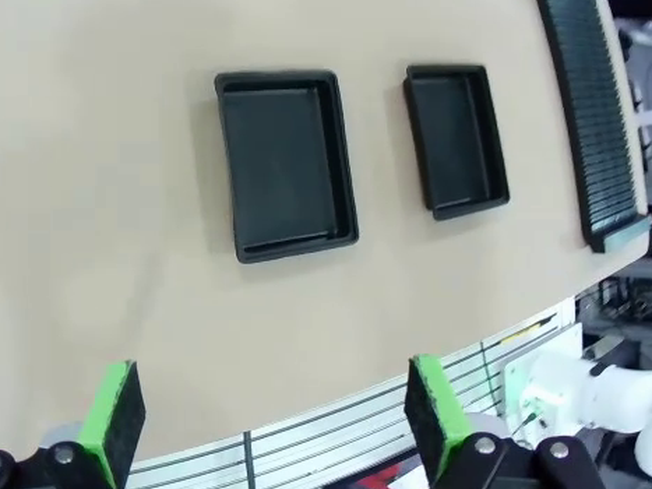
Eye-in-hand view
Question: How wide does the tray at x=281, y=118 measure?
a. 2 inches
b. 5 inches
c. 3 inches
d. 7 inches
Answer: b. 5 inches

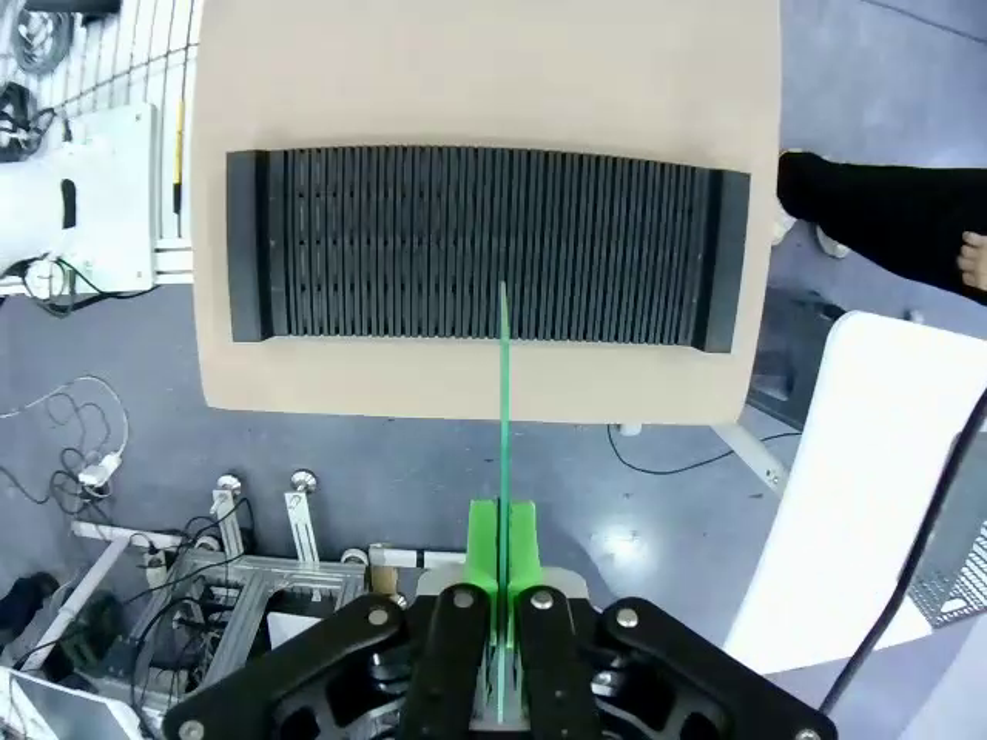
Question: How wide does the long black ribbed rack measure?
a. 7 inches
b. 13 inches
Answer: a. 7 inches

